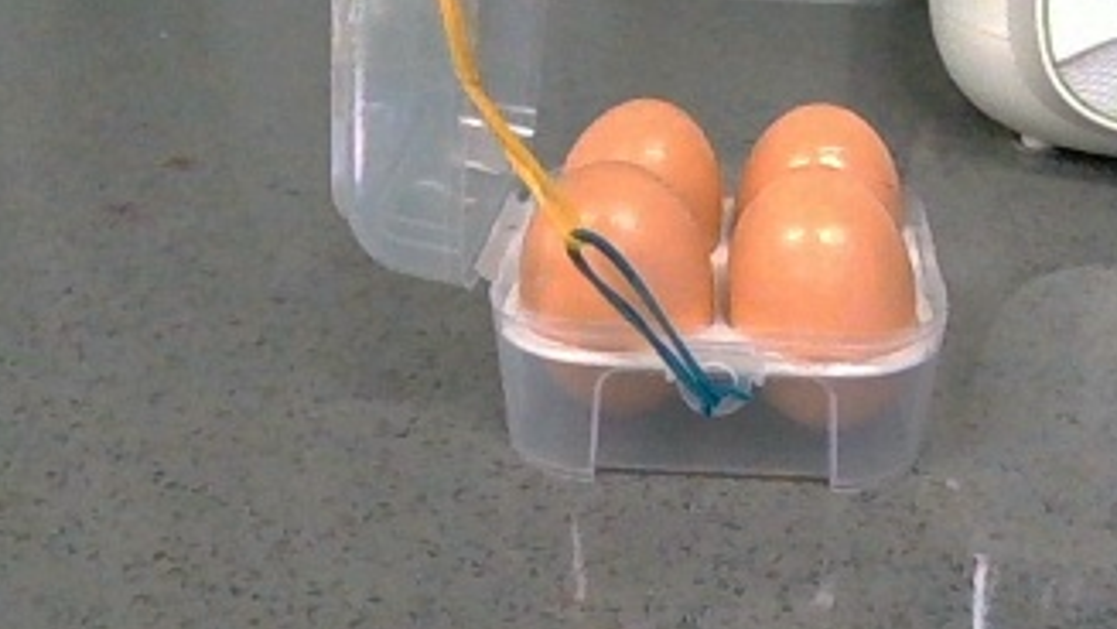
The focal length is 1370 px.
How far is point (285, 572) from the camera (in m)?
0.267
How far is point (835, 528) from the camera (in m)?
0.291
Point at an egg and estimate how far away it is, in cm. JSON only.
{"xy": [654, 135], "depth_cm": 31.9}
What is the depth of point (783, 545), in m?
0.285
